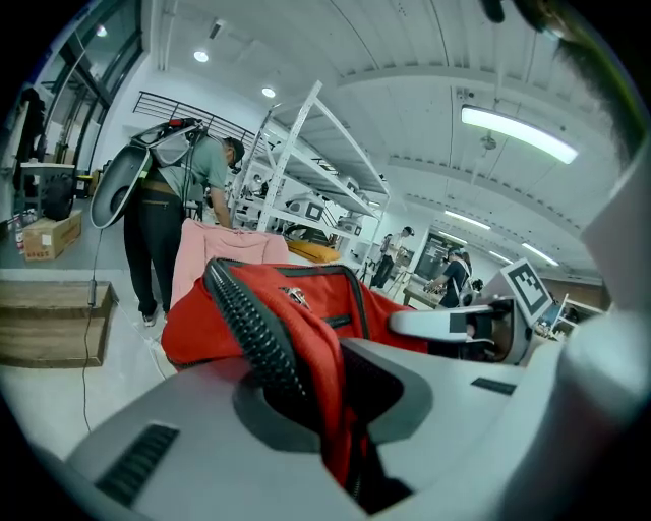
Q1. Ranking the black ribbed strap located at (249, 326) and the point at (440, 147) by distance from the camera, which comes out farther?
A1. the point at (440, 147)

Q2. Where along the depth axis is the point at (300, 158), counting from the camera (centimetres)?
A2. 87.3 cm

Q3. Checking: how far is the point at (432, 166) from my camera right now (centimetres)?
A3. 225.7 cm

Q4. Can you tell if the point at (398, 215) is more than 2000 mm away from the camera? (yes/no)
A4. yes

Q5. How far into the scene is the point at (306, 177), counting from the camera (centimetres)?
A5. 143.1 cm

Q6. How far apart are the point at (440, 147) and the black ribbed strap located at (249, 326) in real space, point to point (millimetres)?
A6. 3123 mm

